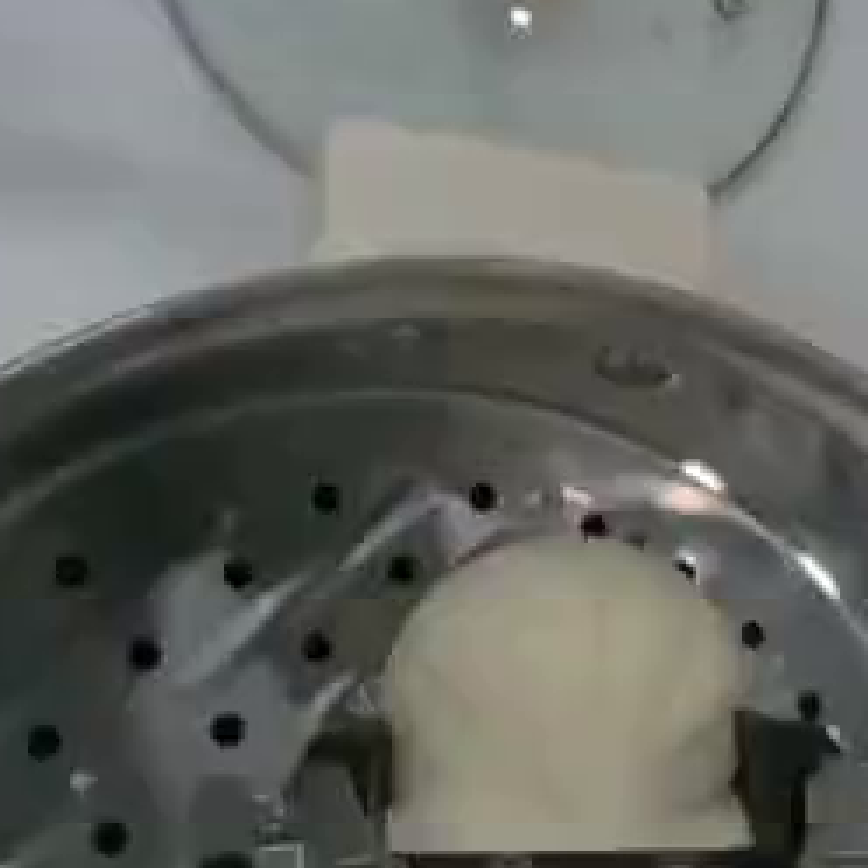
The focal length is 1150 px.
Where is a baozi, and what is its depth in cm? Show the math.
Pixel: (565, 701)
Edge pixels: (383, 697), (743, 690)
Span in pixels = √((743 − 383)² + (697 − 690)²) = 360 px
Physical span ≈ 5.9 cm
Depth = focal length × physical span / span in pixels = 1150 × 5.9 / 360 = 18.8 cm
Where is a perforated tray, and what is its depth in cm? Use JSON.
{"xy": [54, 778], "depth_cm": 22.3}
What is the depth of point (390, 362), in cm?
22.8
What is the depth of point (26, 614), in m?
0.225
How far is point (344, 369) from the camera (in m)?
0.231
